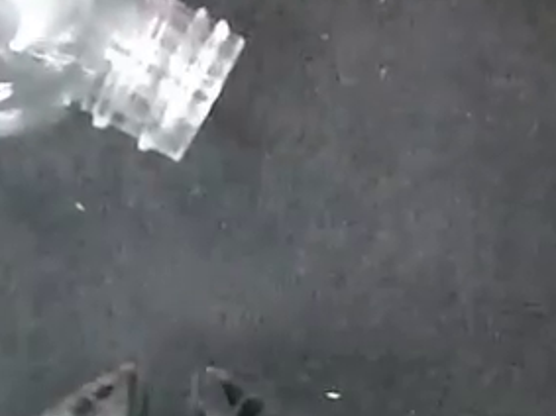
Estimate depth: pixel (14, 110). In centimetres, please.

12.2 cm

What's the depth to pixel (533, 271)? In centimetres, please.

14.3 cm

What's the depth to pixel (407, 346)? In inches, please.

5.4 in

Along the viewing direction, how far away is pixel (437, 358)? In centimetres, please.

13.8 cm

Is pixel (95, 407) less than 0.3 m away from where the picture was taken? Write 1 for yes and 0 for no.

1

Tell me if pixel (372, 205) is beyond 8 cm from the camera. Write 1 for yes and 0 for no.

1

